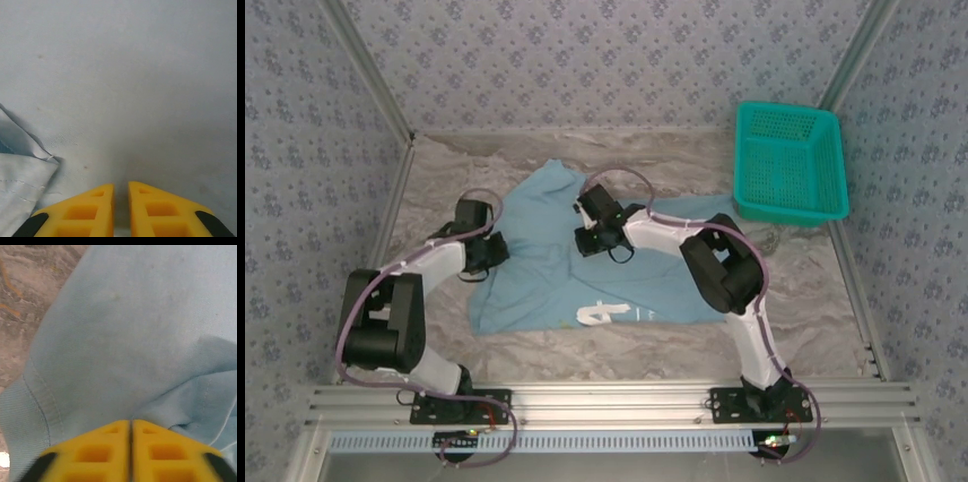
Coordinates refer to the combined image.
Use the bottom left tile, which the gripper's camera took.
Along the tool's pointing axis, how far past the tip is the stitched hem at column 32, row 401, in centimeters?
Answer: 1.4 centimeters.
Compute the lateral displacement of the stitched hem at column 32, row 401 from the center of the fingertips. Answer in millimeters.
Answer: 48 millimeters to the left.
